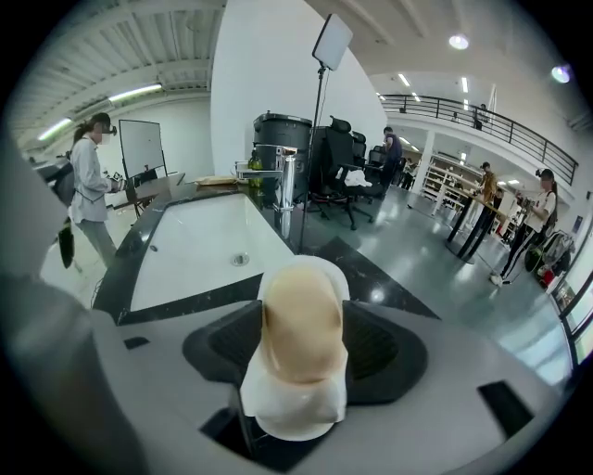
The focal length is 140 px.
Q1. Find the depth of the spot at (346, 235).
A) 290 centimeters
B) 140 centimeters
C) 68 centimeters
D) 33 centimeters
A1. B)

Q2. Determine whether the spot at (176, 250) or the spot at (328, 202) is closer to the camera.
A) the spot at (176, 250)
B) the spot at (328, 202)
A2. A)

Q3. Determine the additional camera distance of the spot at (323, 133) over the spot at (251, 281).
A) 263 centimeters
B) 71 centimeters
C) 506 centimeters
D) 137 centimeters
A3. D)

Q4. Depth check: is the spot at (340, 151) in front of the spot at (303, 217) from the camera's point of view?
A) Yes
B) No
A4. B)

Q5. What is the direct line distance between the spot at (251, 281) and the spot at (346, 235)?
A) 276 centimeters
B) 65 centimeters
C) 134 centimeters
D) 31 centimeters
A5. C)

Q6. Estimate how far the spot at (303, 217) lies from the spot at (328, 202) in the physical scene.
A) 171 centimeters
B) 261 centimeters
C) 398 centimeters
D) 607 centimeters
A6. A)

